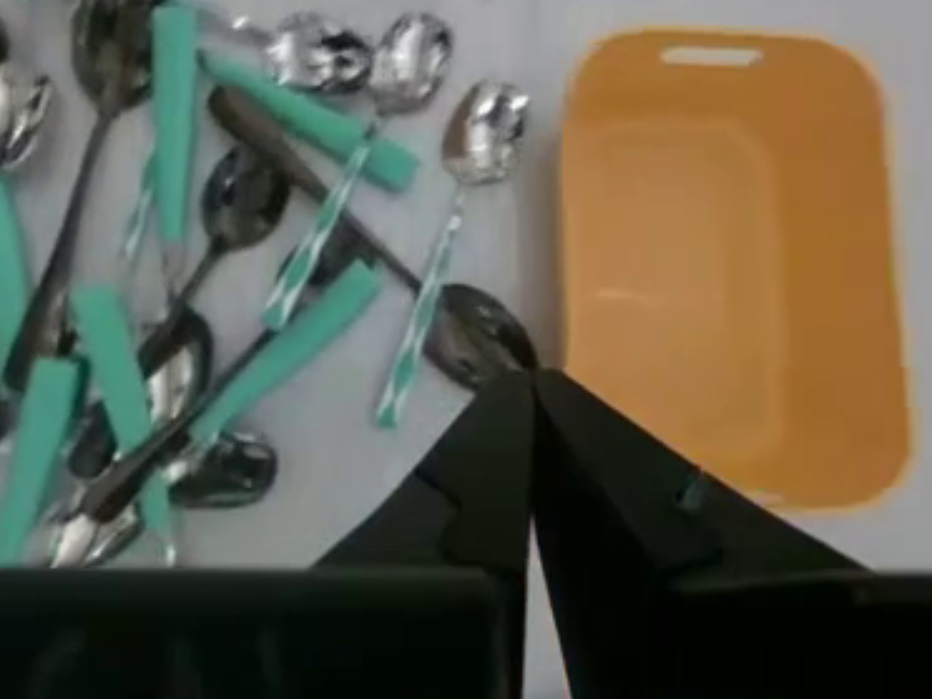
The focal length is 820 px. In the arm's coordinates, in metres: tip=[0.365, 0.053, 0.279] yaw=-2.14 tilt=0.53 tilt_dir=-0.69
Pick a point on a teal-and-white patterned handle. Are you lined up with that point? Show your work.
Teal-and-white patterned handle: pixel (405, 368)
Where the gripper would land: (422, 397)
Error right in the image ≈ -0.009 m
Error up in the image ≈ 0.013 m
Image right, in the arm's axes = (cos(yaw), sin(yaw)) = (cos(-2.14), sin(-2.14)) = (-0.539, -0.842)
Image up, in the arm's axes = (-sin(yaw), cos(yaw)) = (0.842, -0.539)
Move = error right * image right + error up * image up = -0.009 * (-0.539, -0.842) + 0.013 * (0.842, -0.539) = (0.016, 0.001) m
Target = tip + move = (0.365, 0.053) + (0.016, 0.001) = (0.381, 0.054) m
Distance to move = sqrt(0.016^2 + 0.001^2) = 0.016 m
Lined up (within 0.02 m)? 0.016 < 0.02, so yes
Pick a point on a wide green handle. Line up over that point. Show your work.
Wide green handle: pixel (310, 119)
Where the gripper would land: (422, 397)
Error right in the image ≈ -0.057 m
Error up in the image ≈ 0.131 m
Image right, in the arm's axes = (cos(yaw), sin(yaw)) = (cos(-2.14), sin(-2.14)) = (-0.539, -0.842)
Image up, in the arm's axes = (-sin(yaw), cos(yaw)) = (0.842, -0.539)
Move = error right * image right + error up * image up = -0.057 * (-0.539, -0.842) + 0.131 * (0.842, -0.539) = (0.141, -0.023) m
Target = tip + move = (0.365, 0.053) + (0.141, -0.023) = (0.506, 0.030) m
Distance to move = sqrt(0.141^2 + (-0.023)^2) = 0.143 m
Lined up to begin with (within 0.02 m)? 0.143 >= 0.02, so no
